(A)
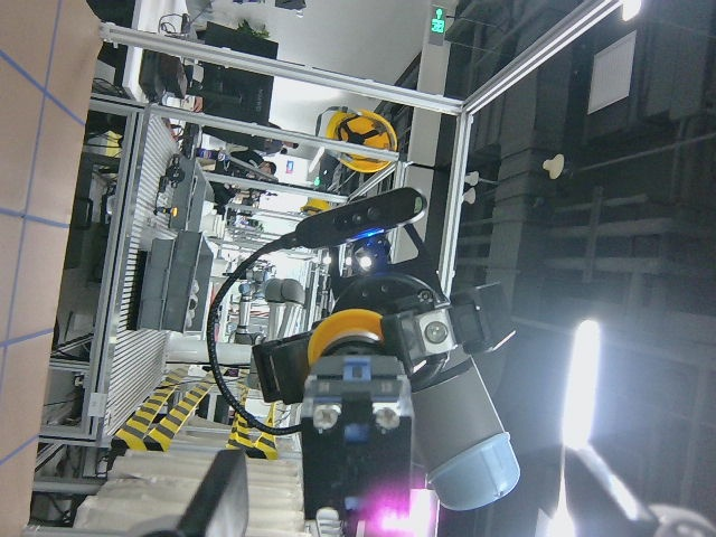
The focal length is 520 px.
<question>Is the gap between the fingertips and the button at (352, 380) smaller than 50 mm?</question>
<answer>No.</answer>
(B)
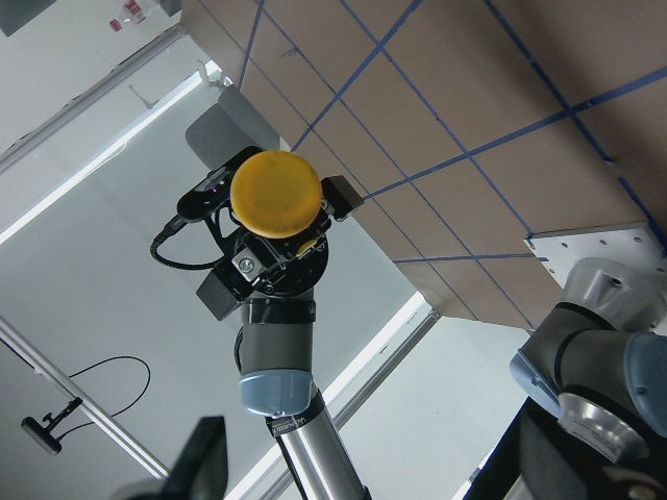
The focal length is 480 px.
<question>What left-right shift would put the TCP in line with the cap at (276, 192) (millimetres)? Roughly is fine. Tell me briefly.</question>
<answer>About 46 mm left, I think.</answer>
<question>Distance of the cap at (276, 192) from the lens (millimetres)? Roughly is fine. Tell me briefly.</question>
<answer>Roughly 279 mm from the viewpoint.</answer>
